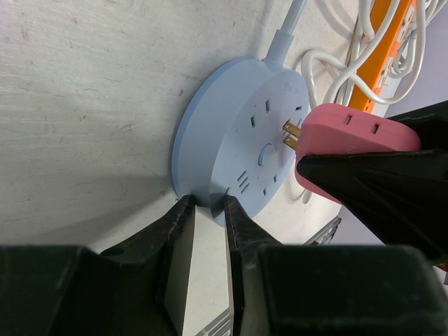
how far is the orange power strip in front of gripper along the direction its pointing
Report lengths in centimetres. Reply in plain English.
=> Approximately 19.1 cm.
